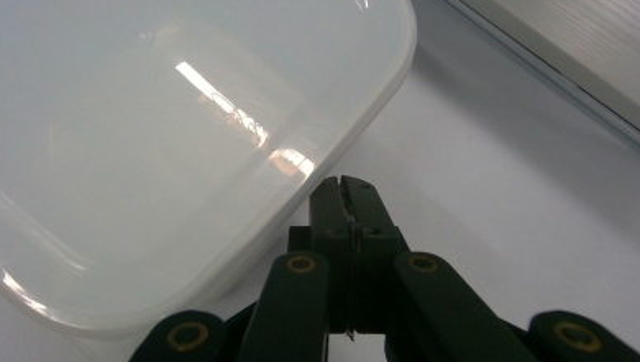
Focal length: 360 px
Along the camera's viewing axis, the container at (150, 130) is 6 in out.
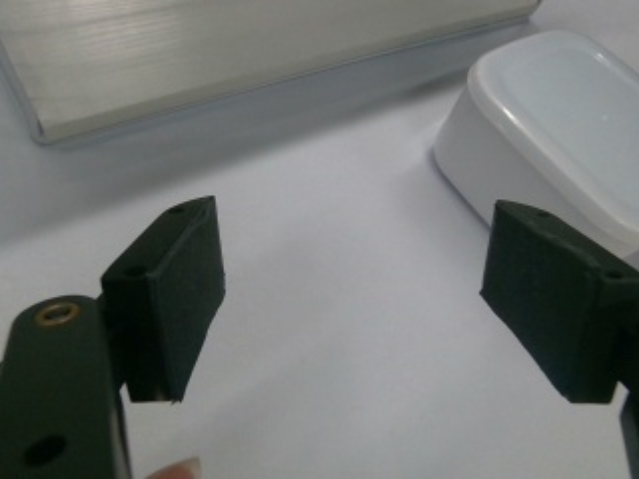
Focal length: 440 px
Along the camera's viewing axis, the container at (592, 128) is 8 in out.
